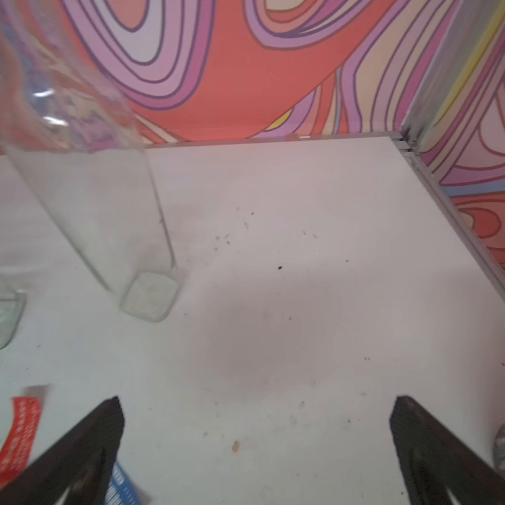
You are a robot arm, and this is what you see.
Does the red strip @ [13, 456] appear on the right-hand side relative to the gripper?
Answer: Nope.
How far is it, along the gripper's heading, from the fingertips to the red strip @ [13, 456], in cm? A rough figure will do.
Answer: Approx. 6 cm.
